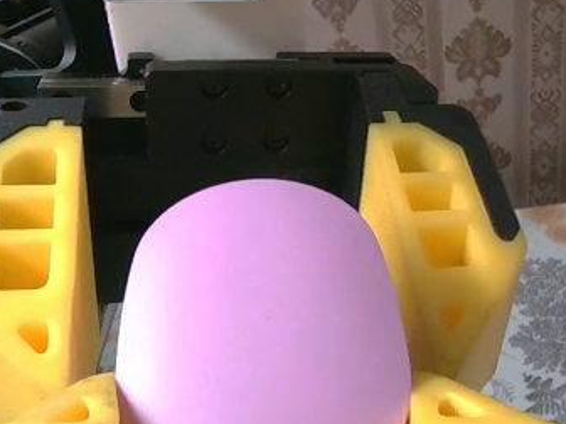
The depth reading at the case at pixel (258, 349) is 9 centimetres.
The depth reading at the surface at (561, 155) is 76 centimetres.
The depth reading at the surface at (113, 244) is 17 centimetres.
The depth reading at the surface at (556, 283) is 61 centimetres.
